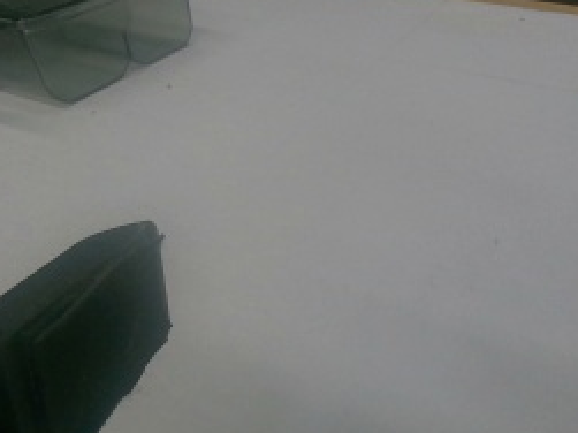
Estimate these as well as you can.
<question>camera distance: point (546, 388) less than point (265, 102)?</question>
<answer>yes</answer>
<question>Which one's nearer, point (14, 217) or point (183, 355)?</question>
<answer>point (183, 355)</answer>
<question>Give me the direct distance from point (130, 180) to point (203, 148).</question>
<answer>39 mm</answer>
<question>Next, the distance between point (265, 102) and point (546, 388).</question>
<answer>214 mm</answer>
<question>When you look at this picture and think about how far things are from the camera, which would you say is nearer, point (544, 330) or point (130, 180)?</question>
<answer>point (544, 330)</answer>
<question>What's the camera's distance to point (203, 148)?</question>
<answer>258 mm</answer>
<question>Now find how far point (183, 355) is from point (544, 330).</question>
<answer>116 mm</answer>
